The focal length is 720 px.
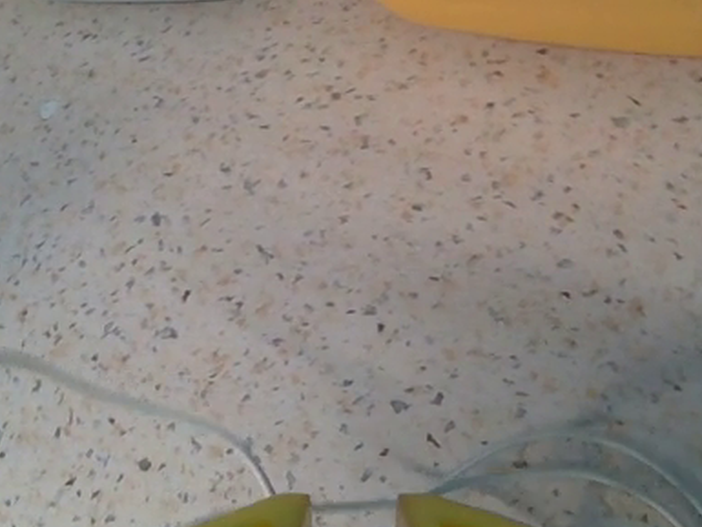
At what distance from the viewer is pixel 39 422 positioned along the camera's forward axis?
20.4 cm

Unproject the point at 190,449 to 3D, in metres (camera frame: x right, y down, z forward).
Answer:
(-0.042, 0.049, 0.188)

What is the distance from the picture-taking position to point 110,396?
19.9 centimetres

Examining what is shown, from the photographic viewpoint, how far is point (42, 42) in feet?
0.884

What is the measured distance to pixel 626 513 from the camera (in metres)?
0.153

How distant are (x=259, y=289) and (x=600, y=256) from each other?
91 millimetres

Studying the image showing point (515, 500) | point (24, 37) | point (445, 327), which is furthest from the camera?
point (24, 37)

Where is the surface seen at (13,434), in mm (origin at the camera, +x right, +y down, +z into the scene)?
(-98, 50, 205)

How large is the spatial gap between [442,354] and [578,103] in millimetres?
79

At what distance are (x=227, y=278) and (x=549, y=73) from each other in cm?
10.8

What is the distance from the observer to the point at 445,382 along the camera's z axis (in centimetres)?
17.6

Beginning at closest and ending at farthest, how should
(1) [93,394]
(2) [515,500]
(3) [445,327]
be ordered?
(2) [515,500] → (3) [445,327] → (1) [93,394]

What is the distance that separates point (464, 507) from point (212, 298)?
0.431 feet

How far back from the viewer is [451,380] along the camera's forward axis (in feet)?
0.576

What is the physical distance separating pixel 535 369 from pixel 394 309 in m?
0.039

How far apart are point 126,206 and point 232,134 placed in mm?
41

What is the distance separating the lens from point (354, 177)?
0.675 ft

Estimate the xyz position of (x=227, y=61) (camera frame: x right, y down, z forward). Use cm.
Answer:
(-4.2, -6.8, 23.8)

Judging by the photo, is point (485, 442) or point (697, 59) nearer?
point (485, 442)

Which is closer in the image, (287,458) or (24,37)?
(287,458)

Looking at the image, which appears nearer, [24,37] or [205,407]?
[205,407]

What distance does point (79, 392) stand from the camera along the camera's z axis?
0.204 metres

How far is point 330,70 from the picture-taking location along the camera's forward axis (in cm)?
22.4
